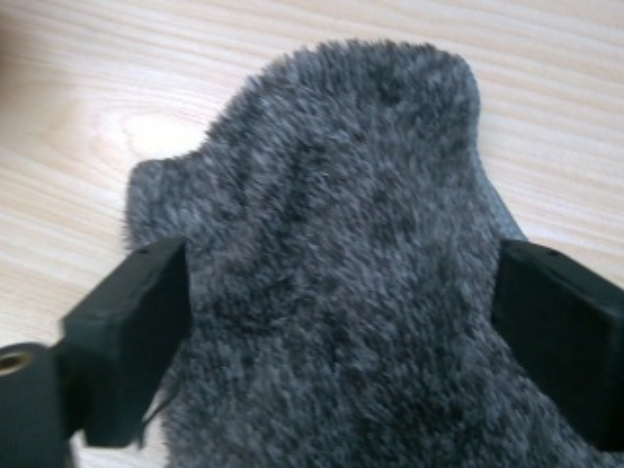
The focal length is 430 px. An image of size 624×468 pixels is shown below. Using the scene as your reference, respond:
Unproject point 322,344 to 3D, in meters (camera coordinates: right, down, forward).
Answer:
(0.003, 0.032, 0.123)

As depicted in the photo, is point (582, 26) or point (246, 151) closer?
point (246, 151)

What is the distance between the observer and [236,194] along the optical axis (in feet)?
0.450

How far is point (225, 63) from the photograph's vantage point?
189mm

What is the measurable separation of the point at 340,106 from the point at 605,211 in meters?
0.114

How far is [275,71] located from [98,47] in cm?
10.6

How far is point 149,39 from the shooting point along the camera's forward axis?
7.59 inches

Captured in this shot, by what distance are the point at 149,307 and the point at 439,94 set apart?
0.123 m

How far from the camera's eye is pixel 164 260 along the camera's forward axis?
0.082 meters

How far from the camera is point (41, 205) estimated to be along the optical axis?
6.30 inches

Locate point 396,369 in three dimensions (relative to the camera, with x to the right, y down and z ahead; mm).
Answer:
(23, 37, 117)

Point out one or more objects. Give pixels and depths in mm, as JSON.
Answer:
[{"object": "cloth", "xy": [350, 166], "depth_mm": 131}]

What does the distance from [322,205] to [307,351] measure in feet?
0.143

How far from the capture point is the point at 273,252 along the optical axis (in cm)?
13.1

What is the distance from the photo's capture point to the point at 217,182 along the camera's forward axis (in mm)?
141

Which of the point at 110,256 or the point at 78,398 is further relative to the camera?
the point at 110,256

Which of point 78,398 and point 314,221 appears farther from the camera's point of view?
point 314,221

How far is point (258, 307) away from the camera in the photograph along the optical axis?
0.427 ft
